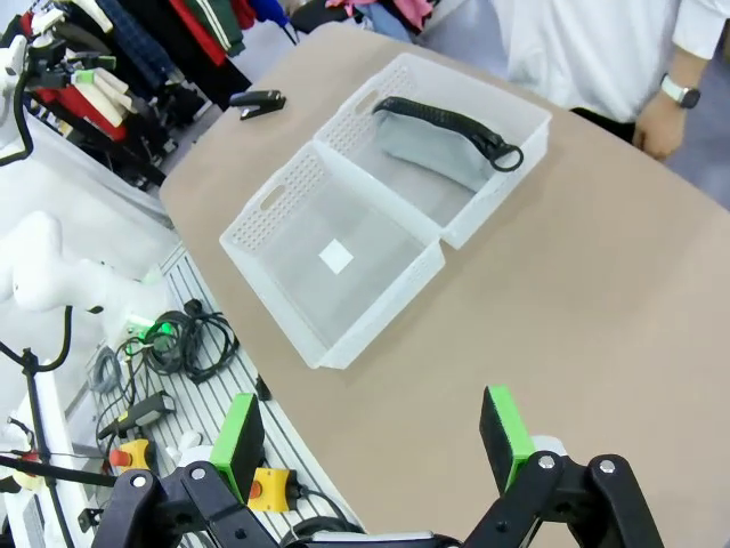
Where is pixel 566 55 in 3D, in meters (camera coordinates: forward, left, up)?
(0.519, -0.309, 0.348)

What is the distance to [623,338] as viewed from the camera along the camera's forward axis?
1.299ft

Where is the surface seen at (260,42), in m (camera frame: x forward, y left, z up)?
(2.610, 0.761, 1.739)

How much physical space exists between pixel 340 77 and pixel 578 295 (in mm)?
621

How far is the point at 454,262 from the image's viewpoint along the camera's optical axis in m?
0.520

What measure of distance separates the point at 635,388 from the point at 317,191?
53.9 centimetres

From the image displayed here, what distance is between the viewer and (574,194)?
0.480 m

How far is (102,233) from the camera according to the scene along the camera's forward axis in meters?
1.716

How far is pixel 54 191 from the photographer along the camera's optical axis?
4.671 feet

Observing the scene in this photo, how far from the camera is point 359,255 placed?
585mm

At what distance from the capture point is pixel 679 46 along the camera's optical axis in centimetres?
37.8

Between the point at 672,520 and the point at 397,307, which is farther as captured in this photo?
the point at 397,307

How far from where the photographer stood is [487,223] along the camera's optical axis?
0.520 m

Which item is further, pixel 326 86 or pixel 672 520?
pixel 326 86

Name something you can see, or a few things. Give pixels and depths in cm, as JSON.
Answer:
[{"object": "grey pouch", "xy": [439, 142], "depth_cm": 53.2}, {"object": "black stapler", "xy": [257, 103], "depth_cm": 79.7}]

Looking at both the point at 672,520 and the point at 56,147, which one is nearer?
the point at 672,520

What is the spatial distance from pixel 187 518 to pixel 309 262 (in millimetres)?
535

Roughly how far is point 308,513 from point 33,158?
1715 millimetres
